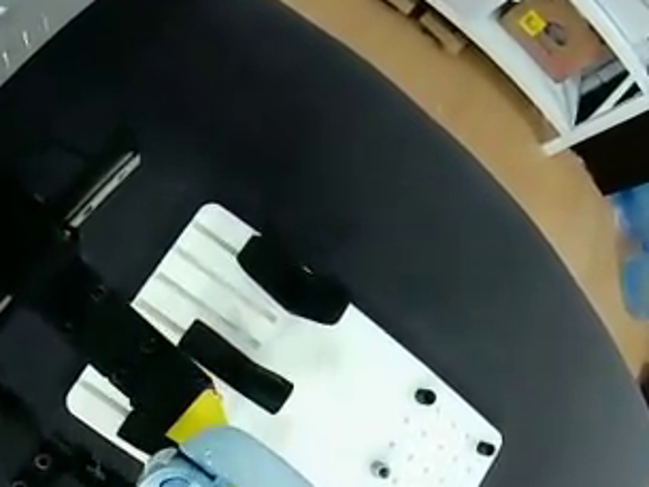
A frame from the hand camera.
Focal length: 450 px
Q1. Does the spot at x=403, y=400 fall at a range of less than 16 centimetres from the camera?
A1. No.

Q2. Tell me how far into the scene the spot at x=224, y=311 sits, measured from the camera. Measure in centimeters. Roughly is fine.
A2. 27 centimetres.

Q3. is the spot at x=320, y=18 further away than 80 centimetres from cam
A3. Yes.

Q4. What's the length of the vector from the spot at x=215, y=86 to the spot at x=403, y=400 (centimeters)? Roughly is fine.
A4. 26 centimetres.

